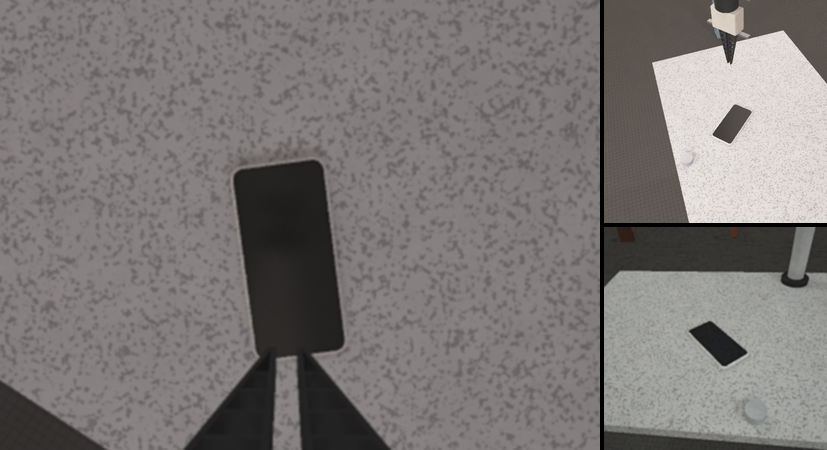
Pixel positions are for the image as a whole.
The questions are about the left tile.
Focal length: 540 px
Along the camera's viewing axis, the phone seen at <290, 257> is 42.5 centimetres out.
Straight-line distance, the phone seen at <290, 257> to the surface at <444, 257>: 12.3 centimetres.
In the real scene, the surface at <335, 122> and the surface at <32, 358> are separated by 31.1 centimetres, point to point.
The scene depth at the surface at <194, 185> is 42.9 centimetres.
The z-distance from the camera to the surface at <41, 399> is 43.1 centimetres.
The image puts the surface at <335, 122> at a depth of 43.0 centimetres.
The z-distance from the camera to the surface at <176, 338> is 43.2 centimetres.
